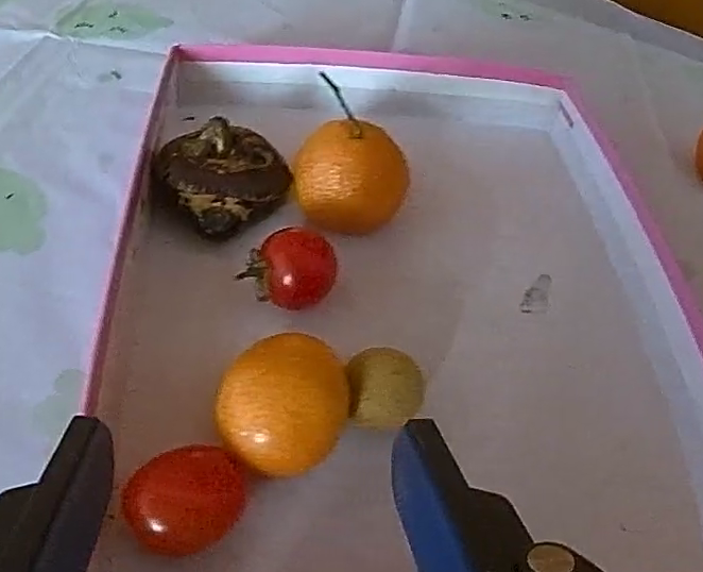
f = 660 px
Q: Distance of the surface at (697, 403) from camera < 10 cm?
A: No.
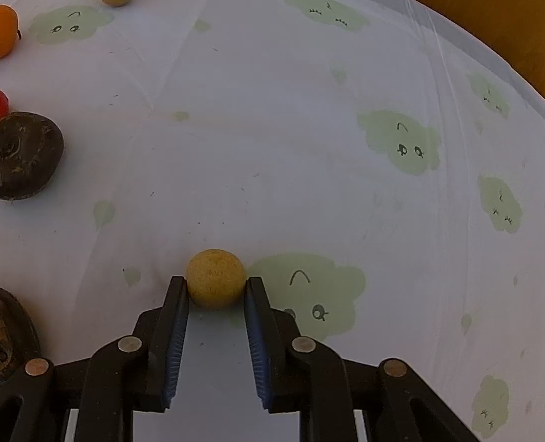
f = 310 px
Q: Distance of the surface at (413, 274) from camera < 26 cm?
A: Yes.
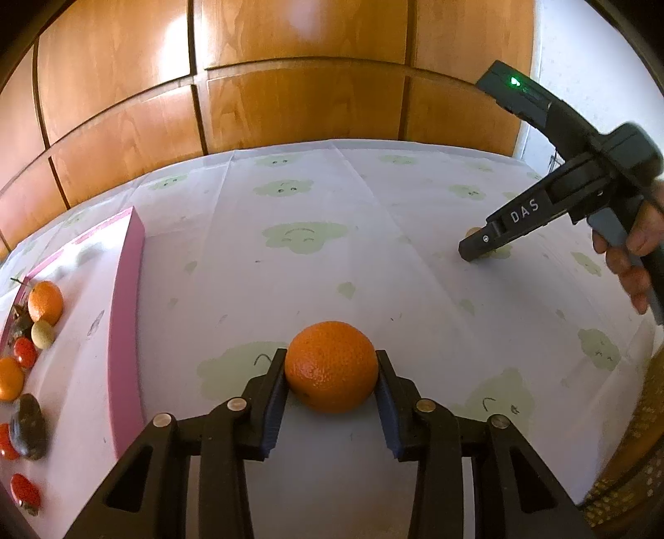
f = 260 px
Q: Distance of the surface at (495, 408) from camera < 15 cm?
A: Yes.
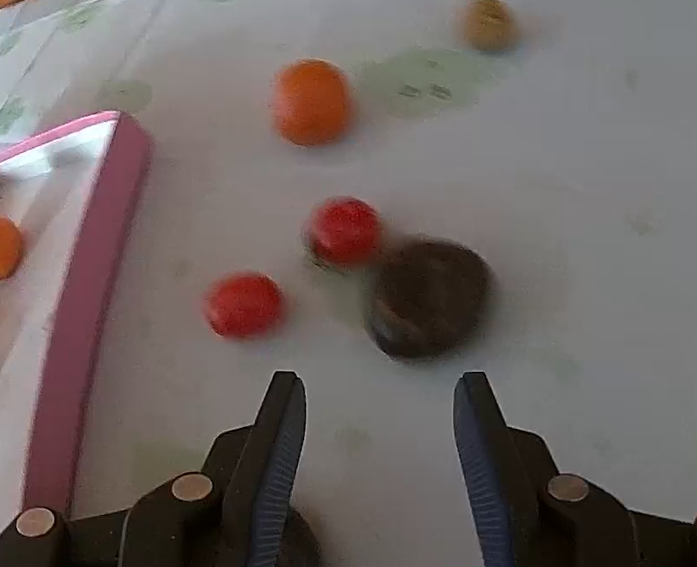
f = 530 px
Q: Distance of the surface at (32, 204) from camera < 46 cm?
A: Yes.
